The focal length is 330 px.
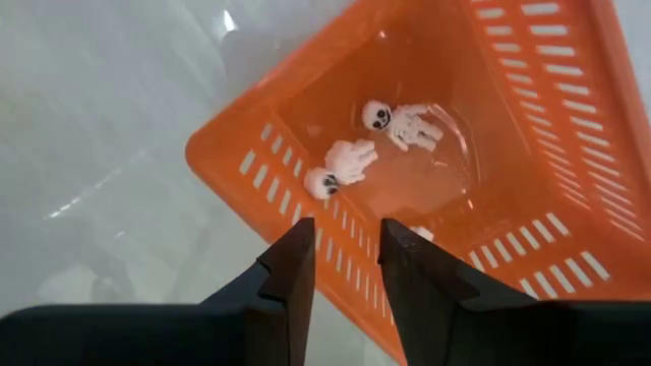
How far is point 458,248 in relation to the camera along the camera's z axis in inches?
7.11

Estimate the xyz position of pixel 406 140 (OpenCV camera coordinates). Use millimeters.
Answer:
(35, -18, 143)

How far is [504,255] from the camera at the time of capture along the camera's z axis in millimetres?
168

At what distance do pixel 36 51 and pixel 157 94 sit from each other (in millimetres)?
51

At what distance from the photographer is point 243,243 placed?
0.616ft

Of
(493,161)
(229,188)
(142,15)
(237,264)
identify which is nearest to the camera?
(229,188)

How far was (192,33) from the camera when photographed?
0.135m

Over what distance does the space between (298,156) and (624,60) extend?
0.365ft

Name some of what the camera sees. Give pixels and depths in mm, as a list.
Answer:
- orange basket (478, 153): 155 mm

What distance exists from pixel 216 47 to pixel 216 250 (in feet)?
0.363

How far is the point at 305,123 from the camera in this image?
14.8 cm

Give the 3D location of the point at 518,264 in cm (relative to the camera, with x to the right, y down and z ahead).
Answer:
(9.5, 4.1, 16.1)

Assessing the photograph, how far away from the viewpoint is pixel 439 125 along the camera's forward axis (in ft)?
0.488

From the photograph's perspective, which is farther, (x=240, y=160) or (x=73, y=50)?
(x=73, y=50)

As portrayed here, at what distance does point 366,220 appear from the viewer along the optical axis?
0.172 meters

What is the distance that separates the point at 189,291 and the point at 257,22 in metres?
0.162

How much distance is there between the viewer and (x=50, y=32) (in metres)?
0.135

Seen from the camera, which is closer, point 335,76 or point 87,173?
point 335,76
